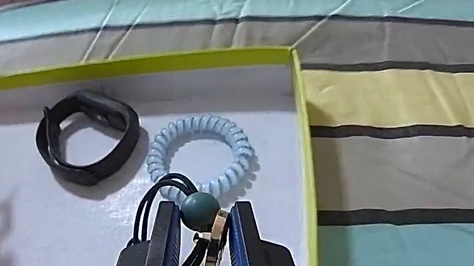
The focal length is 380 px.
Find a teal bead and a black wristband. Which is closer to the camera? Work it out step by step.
Teal bead: pixel (198, 212), depth ~ 12.2 cm
Black wristband: pixel (108, 112), depth ~ 21.7 cm
Compare the depths: 12.2 < 21.7
Closer to the camera: teal bead
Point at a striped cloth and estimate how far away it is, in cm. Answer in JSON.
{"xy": [454, 204], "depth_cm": 15.2}
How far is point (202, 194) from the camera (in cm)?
12.8
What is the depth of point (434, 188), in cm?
16.0
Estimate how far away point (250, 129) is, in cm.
20.7
